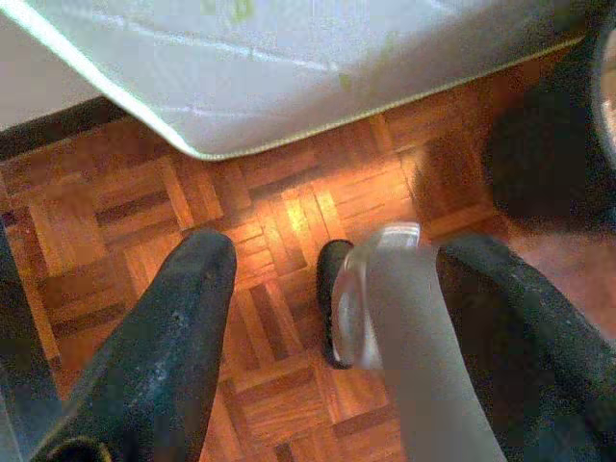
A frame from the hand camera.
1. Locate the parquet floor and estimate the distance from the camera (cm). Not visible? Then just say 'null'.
column 279, row 222, 62.7 centimeters
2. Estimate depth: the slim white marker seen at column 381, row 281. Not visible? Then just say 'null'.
null
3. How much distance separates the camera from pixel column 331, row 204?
The distance from the camera to pixel column 331, row 204 is 62.9 centimeters.
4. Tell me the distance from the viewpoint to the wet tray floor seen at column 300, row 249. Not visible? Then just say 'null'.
null
